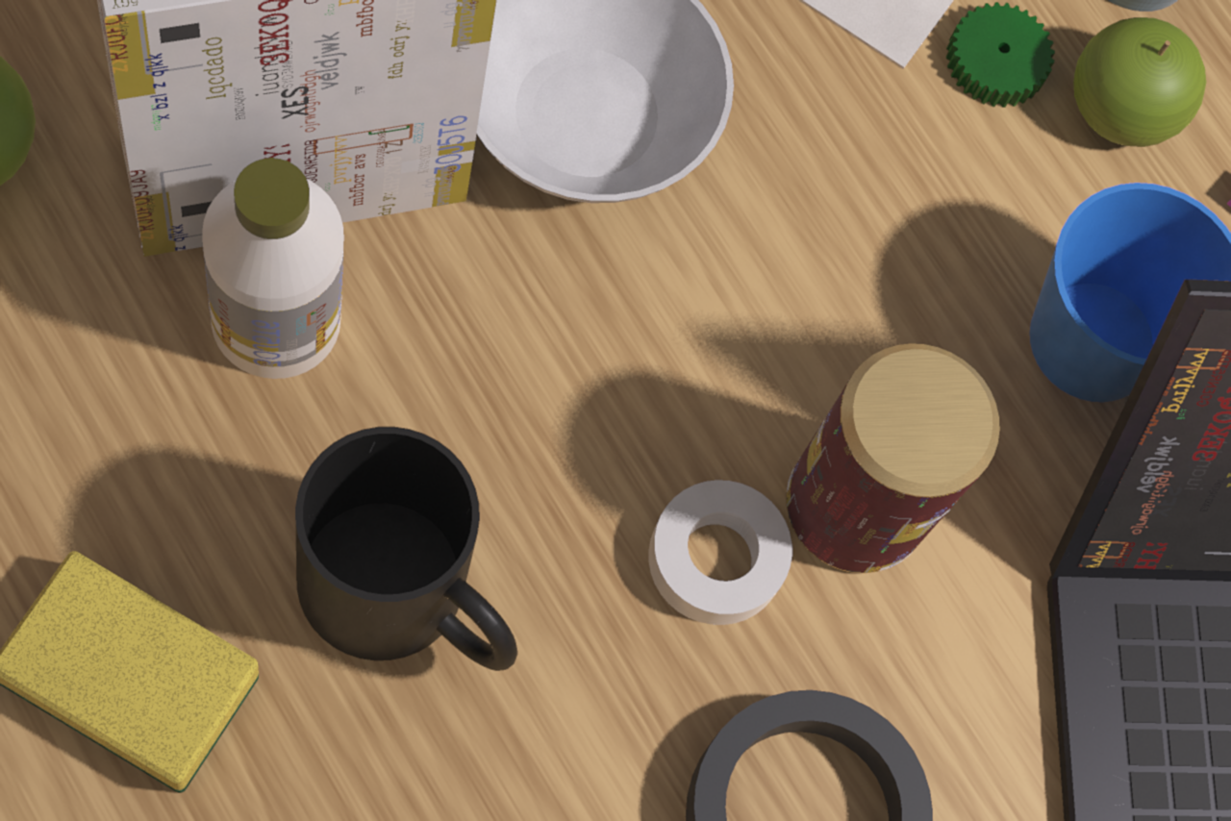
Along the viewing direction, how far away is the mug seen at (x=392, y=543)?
approx. 1.00 meters

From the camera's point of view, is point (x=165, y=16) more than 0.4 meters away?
yes

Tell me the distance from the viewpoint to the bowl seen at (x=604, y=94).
approx. 1.09 meters

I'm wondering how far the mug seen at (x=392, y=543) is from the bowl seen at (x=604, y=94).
approx. 0.25 meters

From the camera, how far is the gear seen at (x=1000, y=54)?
approx. 1.11 meters

